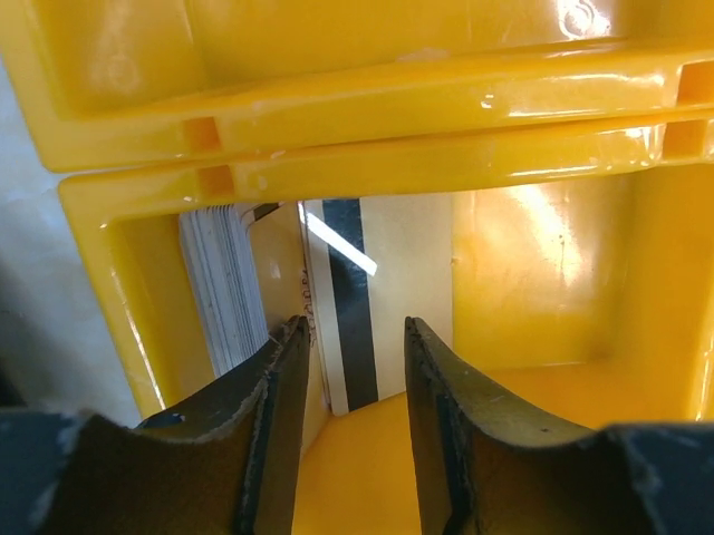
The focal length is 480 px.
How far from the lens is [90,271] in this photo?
107mm

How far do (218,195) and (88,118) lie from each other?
28 mm

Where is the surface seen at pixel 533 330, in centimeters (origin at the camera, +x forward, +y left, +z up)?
(18.8, -6.9, -2.5)

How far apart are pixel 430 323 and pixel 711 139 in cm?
11.0

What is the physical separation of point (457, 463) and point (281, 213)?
97mm

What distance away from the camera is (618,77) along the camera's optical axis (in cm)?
8.5

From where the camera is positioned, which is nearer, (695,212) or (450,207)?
(695,212)

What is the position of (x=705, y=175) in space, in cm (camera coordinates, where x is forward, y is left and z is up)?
(13.1, -9.6, 2.5)

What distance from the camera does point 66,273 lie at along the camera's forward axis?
19.6cm

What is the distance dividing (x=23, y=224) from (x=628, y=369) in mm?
239

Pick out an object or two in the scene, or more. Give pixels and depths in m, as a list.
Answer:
- orange bin (543, 268): 0.177 m

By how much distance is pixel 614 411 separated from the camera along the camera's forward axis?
0.169 m

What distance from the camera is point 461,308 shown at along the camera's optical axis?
18.6 centimetres

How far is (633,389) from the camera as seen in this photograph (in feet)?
0.572

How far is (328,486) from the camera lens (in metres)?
0.155

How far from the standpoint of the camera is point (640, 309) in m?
0.168

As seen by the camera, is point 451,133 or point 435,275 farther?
point 435,275

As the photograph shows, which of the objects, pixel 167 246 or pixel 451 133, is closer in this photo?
pixel 451 133
